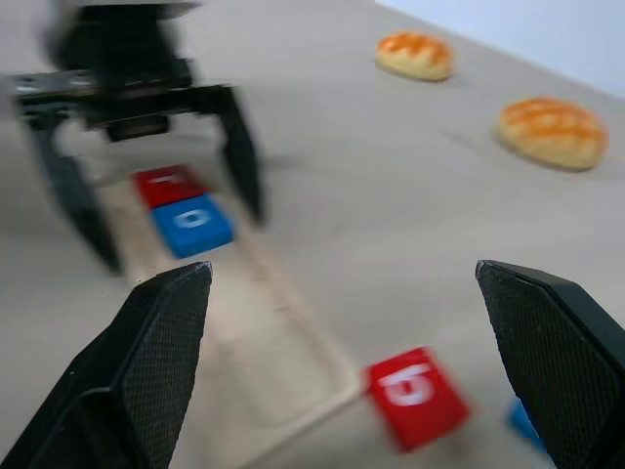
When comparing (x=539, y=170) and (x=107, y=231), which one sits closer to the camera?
(x=107, y=231)

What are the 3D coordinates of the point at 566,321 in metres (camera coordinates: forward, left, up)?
(0.067, -0.046, -0.016)

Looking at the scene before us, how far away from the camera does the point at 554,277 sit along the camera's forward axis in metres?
0.079

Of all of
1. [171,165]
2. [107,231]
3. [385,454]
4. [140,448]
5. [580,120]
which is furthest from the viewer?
[580,120]

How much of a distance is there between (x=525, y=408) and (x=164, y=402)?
0.074 meters

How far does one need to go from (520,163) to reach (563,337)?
0.869 ft

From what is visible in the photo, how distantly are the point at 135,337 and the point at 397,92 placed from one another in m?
0.367

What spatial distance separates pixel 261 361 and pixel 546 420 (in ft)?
0.335

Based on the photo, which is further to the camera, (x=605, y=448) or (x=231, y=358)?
(x=231, y=358)

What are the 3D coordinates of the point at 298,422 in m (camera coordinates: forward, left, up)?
(0.136, 0.003, -0.067)

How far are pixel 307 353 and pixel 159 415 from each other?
0.307ft

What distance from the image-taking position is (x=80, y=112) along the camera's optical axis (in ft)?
0.561

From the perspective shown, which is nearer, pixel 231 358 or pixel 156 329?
pixel 156 329

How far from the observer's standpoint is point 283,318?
0.167 metres

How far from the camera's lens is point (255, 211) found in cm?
20.2

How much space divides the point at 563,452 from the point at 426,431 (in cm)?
7.0

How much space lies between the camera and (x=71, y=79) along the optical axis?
16.7 centimetres

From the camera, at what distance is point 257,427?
13.2 centimetres

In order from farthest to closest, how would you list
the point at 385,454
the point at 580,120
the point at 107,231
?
the point at 580,120 > the point at 107,231 > the point at 385,454

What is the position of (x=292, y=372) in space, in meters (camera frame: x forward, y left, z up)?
(0.150, 0.006, -0.054)

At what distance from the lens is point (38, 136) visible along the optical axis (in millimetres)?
162

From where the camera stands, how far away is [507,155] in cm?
30.1

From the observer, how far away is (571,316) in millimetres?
68
